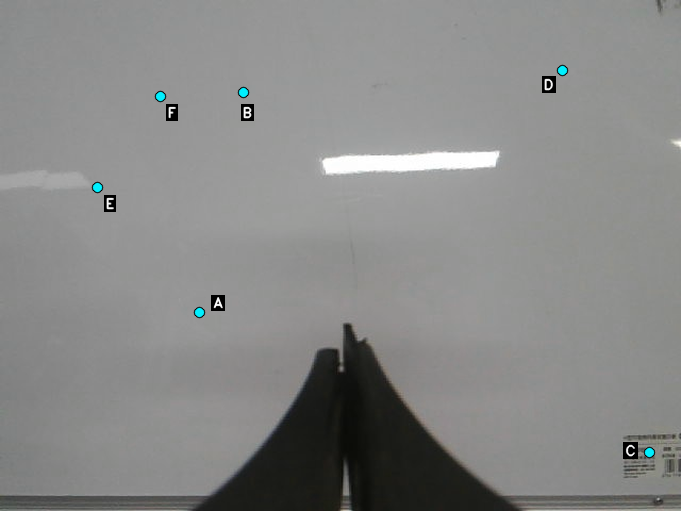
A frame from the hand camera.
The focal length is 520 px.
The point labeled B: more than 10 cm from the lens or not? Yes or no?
yes
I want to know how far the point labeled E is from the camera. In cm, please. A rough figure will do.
32 cm, roughly.
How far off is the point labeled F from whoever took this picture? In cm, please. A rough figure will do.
About 31 cm from the camera.
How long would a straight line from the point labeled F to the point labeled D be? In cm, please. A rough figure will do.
Just about 23 cm.
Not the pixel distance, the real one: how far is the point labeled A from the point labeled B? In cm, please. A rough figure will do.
It's about 14 cm.
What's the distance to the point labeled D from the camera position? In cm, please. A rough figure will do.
Depth: 30 cm.
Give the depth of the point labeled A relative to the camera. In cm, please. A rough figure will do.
Approximately 33 cm.
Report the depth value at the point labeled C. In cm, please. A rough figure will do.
I'd say 33 cm.
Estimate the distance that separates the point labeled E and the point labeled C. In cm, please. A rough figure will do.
Just about 38 cm.
